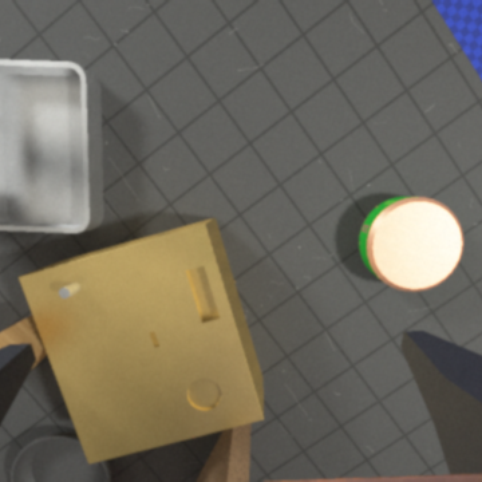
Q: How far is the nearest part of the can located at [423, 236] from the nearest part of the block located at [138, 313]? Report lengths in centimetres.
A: around 12.6 centimetres
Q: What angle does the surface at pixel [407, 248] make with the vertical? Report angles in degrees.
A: around 90°
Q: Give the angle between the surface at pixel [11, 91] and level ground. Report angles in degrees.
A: around 0°
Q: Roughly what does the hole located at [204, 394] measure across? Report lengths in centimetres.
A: around 2.9 centimetres
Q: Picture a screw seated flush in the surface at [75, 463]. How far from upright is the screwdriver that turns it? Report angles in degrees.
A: around 0°
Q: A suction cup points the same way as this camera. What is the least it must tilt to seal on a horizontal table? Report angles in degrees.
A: around 8°
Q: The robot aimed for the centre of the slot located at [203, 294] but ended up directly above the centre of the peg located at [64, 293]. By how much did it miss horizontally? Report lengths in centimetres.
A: around 10.3 centimetres
